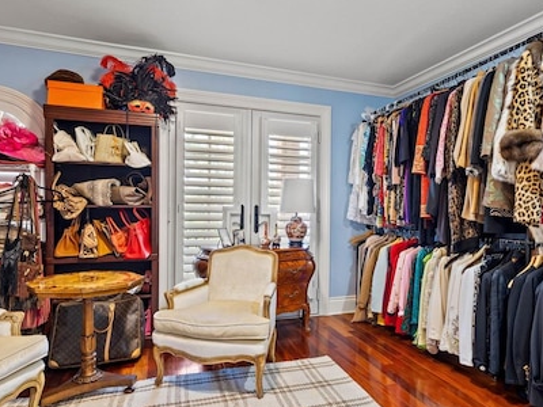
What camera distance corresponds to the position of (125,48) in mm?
3475

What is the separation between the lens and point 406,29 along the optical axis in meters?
2.85

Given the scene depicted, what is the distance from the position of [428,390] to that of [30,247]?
2803 millimetres

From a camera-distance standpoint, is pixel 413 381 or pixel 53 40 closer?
pixel 413 381

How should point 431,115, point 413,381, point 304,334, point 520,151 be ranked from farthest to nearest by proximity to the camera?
point 304,334 → point 431,115 → point 413,381 → point 520,151

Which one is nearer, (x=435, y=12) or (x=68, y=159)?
(x=435, y=12)

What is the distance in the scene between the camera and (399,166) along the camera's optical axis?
128 inches

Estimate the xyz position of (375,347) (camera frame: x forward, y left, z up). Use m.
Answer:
(3.10, -0.88, -1.21)

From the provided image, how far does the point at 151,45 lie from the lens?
3.43 metres

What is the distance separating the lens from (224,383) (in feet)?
8.39

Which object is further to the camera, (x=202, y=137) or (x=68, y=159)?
(x=202, y=137)

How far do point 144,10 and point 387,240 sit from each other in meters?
2.78

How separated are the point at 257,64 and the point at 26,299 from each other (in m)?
2.66

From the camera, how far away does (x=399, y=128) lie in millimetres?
3271

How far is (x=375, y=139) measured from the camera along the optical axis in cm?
371

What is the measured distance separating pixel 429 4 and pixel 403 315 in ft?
7.67

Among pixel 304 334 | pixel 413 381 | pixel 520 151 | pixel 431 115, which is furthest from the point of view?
pixel 304 334

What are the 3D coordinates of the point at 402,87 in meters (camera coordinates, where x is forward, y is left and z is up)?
(4.06, -1.43, 1.25)

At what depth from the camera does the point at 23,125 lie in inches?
131

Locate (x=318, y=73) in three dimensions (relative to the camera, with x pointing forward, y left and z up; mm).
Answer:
(3903, -493, 1309)

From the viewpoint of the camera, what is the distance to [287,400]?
2.27 metres

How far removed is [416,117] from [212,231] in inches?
83.2

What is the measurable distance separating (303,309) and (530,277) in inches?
79.6
